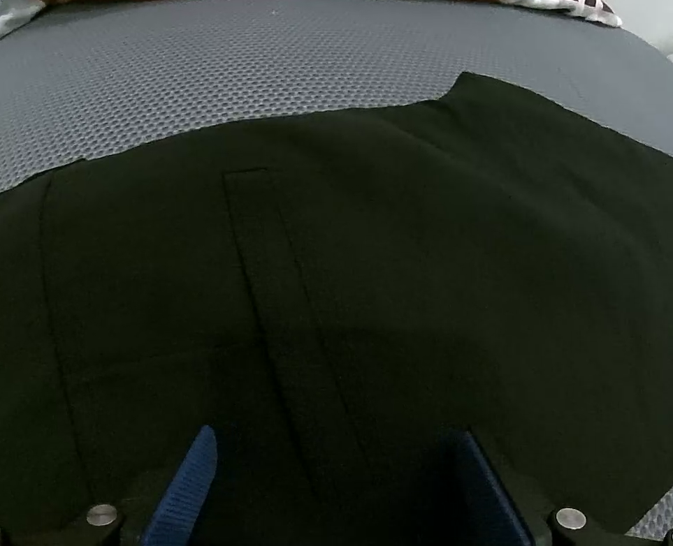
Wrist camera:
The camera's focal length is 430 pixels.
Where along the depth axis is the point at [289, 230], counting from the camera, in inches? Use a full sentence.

The range from the camera to the point at [289, 230] is 5.7 in.

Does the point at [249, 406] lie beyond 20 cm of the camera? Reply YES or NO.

NO

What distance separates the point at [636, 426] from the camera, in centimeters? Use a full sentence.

From the lens, the point at [636, 426] is about 13.3 cm away.

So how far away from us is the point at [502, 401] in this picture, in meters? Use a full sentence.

The z-distance from the camera to the point at [502, 401] is 0.127 m.

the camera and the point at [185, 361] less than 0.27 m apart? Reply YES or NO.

YES

